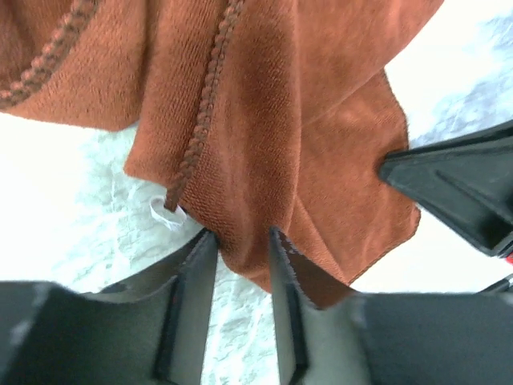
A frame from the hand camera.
Fingertips to the white tag near (173, 220), what's the distance? No need to be exact. Don't use digits.
four centimetres
pointing line of jaws within 4 centimetres of the marble near (90, 233)
nope
Relative to the gripper, how far over to the left or right is the rust-brown towel near (264, 106)? No need to be exact. Don't use digits.
right: one centimetre
Would moving the gripper 7.4 centimetres in its pointing direction leave it still before the rust-brown towel near (264, 106)?
nope
